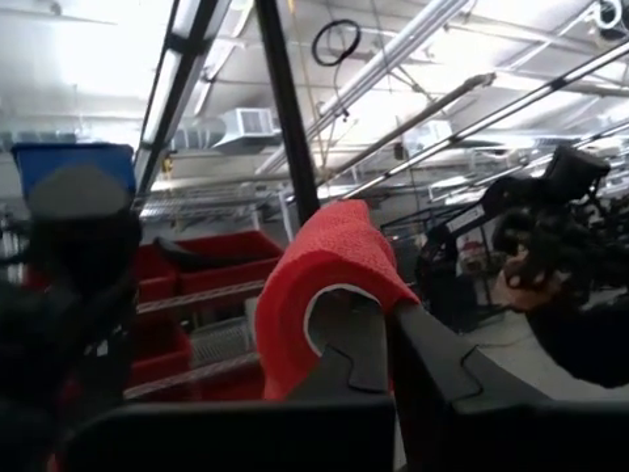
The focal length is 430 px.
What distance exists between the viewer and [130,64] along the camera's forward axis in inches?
124.16

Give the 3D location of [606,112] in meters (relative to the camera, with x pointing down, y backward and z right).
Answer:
(-1.452, -4.653, 3.410)

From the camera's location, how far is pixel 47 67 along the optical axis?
3059 mm

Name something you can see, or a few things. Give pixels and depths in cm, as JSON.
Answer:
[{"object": "bandage", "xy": [368, 283], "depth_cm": 9.9}]

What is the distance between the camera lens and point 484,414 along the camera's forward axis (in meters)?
0.048

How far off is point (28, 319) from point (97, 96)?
3.684 m

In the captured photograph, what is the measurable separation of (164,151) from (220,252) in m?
1.289

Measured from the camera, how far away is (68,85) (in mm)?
3270

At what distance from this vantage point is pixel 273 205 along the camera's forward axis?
15.417ft

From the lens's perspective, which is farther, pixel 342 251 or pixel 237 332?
pixel 237 332

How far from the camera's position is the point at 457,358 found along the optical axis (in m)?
0.068

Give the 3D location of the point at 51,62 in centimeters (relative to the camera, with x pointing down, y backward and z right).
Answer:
(-117.6, -301.8, -177.2)

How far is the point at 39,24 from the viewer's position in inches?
104.28

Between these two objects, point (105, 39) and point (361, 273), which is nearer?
point (361, 273)

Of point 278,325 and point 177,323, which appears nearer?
point 278,325

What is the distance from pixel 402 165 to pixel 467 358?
17.257ft

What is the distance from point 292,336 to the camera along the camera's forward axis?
4.01 inches

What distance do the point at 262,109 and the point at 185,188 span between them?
4.015 feet
